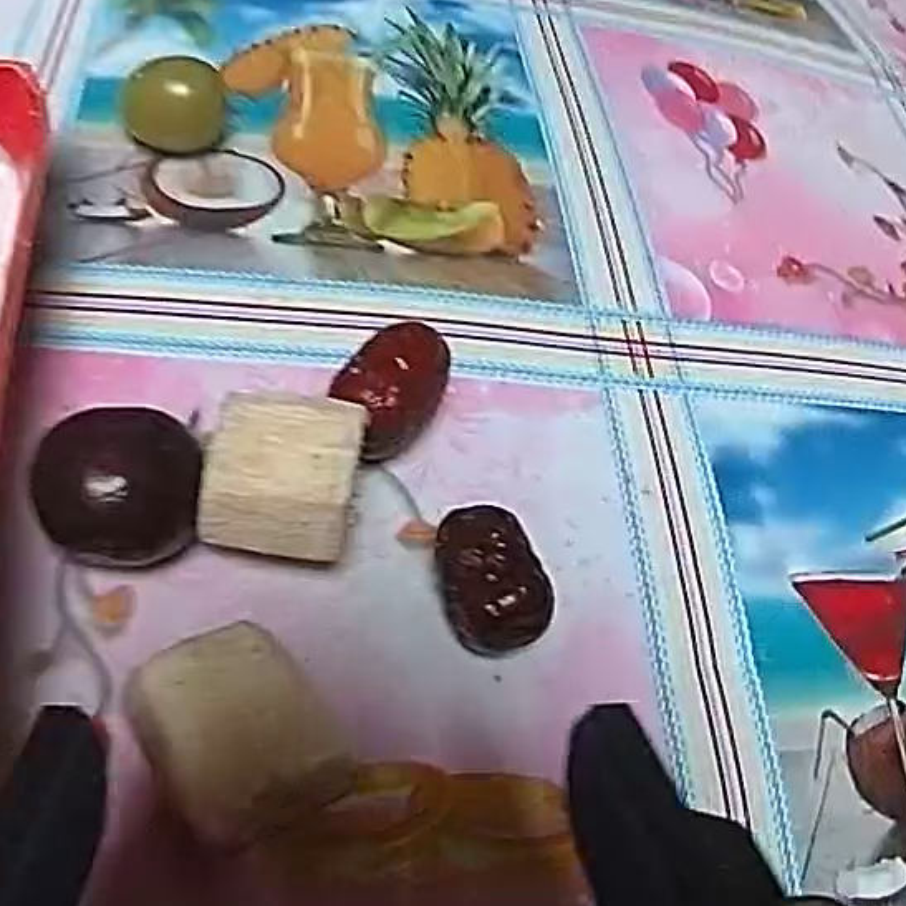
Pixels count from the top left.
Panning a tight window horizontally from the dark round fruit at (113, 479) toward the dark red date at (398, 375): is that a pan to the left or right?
right
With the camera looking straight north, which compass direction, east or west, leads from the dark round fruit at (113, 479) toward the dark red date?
east
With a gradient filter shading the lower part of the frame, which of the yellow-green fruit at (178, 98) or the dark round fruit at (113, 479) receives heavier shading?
the dark round fruit
